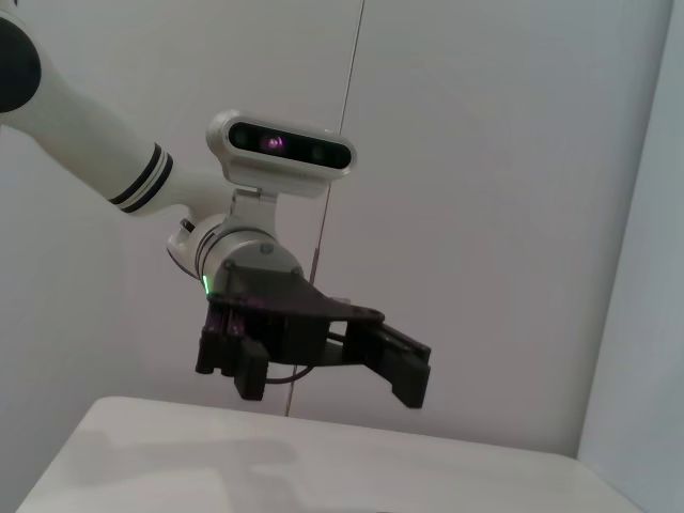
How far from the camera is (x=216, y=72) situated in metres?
0.691

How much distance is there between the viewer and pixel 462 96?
72.1 centimetres

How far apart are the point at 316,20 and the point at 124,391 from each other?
456 mm

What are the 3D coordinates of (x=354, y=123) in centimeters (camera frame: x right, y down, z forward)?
(0.6, -14.9, 71.3)

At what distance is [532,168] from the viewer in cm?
74.1

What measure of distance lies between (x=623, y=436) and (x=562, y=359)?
0.357 ft

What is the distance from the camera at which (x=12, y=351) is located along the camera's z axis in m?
0.705

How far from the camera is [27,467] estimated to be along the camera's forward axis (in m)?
0.722

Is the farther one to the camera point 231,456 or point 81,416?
point 81,416

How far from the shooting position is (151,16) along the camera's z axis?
26.68 inches

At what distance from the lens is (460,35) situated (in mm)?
712

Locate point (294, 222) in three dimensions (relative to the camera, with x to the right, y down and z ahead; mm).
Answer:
(-61, -40, 722)

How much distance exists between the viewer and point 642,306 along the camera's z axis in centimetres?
70.5

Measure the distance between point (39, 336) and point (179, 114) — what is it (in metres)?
0.283

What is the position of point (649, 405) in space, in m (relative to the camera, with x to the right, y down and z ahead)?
(0.307, 0.151, 0.670)

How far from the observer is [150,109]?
2.263 feet

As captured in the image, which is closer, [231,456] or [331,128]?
[231,456]

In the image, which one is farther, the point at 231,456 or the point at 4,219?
the point at 4,219

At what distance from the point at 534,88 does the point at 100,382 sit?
0.582 m

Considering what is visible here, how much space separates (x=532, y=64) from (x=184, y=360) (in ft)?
1.672

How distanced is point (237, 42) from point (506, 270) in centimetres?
39.1
